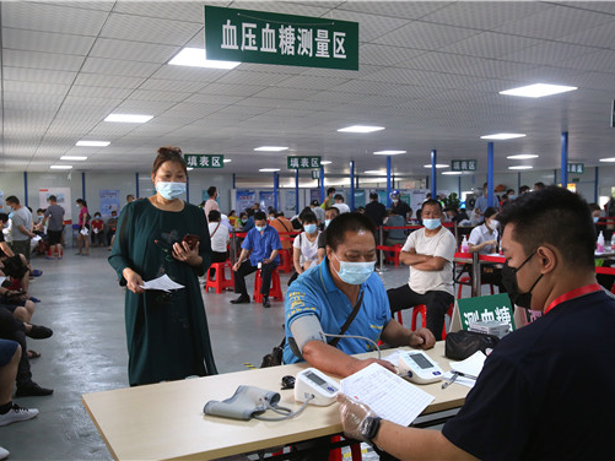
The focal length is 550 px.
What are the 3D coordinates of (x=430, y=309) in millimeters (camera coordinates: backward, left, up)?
(-4614, -1025, -662)

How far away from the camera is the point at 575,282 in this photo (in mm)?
1260

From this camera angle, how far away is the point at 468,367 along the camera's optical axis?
87.0 inches

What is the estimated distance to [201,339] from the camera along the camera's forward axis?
2609 millimetres

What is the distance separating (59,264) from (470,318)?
1225 cm

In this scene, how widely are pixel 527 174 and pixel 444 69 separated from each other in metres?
24.3

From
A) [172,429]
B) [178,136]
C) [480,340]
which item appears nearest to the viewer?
[172,429]

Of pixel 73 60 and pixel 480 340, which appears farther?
pixel 73 60

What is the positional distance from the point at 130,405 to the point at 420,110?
7673 mm

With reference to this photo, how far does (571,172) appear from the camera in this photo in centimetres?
2070

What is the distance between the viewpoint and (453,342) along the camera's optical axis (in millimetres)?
2430

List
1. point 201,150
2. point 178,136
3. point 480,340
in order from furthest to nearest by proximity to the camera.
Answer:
1. point 201,150
2. point 178,136
3. point 480,340

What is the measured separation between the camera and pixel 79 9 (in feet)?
12.5

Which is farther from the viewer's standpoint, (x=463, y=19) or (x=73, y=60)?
(x=73, y=60)

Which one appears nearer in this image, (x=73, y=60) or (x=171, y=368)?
(x=171, y=368)

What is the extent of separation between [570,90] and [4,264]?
7256 mm

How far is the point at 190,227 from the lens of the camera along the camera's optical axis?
2.65 meters

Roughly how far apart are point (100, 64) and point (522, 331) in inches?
205

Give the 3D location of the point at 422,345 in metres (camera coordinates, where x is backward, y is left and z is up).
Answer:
(-2.57, -0.54, -0.54)

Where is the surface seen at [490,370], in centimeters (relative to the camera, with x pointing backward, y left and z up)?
(-119, -39, -30)

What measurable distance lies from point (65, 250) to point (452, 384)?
17.7 meters

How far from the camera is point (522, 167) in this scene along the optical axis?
24.1 m

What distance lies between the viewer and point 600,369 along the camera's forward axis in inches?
44.1
